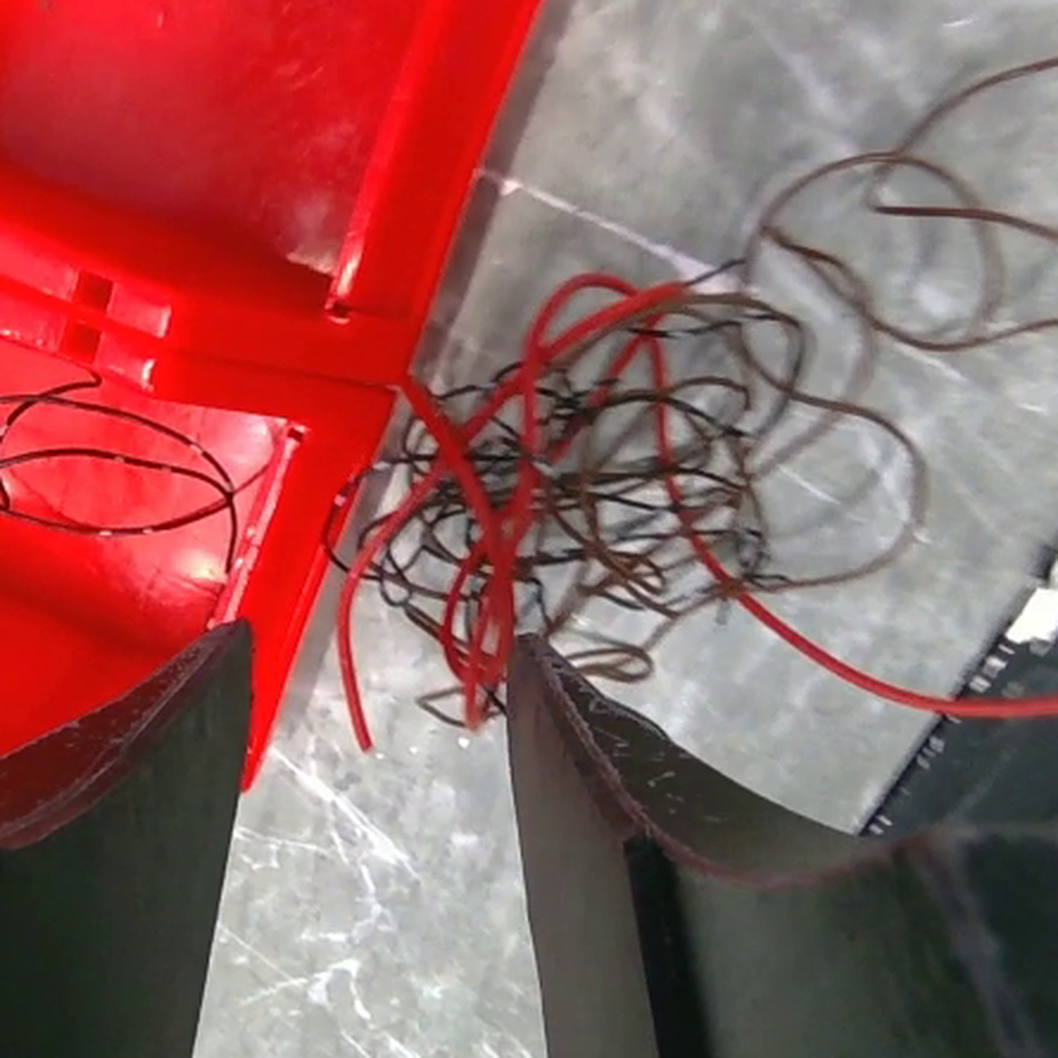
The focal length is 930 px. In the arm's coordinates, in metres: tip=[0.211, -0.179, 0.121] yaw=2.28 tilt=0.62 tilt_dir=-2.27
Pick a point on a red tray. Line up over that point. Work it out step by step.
Red tray: pixel (184, 179)
Where the gripper would land: (443, 496)
Offset right in the image ≈ -0.069 m
Offset up in the image ≈ 0.081 m
Image right, in the arm's axes = (cos(yaw), sin(yaw)) = (cos(2.28), sin(2.28)) = (-0.651, 0.759)
Image up, in the arm's axes = (-sin(yaw), cos(yaw)) = (-0.759, -0.651)
Move = offset right * image right + offset up * image up = -0.069 * (-0.651, 0.759) + 0.081 * (-0.759, -0.651) = (-0.017, -0.105) m
Target = tip + move = (0.211, -0.179) + (-0.017, -0.105) = (0.194, -0.284) m
Distance to move = sqrt((-0.017)^2 + (-0.105)^2) = 0.106 m
Lined up to begin with (within 0.02 m)? 0.106 >= 0.02, so no
